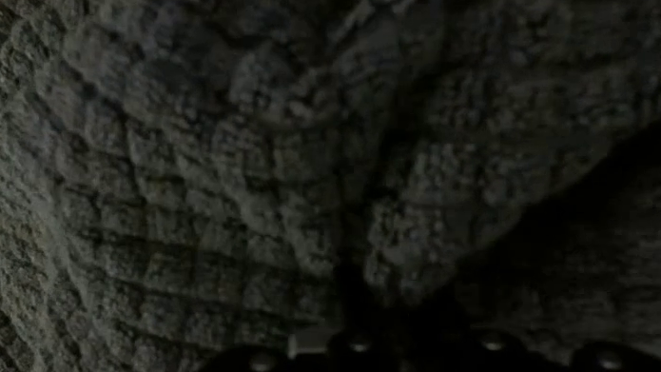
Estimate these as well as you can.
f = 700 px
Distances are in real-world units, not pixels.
Operator: Say how far pixel (536, 59) is from pixel (294, 164). A rough figure will do.
Robot: 5 centimetres
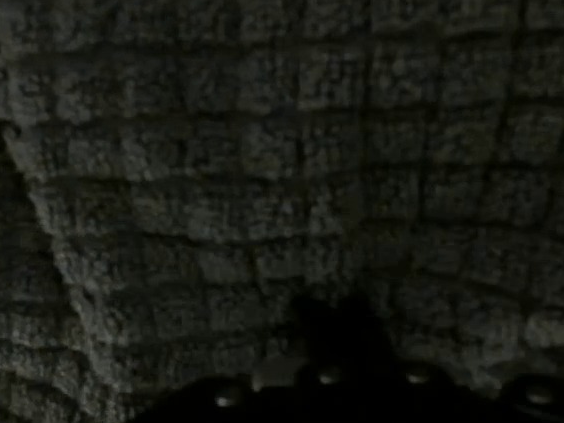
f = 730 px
Operator: Say how far the dark grey waffle-textured blanket at (256, 140) is from pixel (474, 225). A rough figure will do.
Robot: 4 centimetres
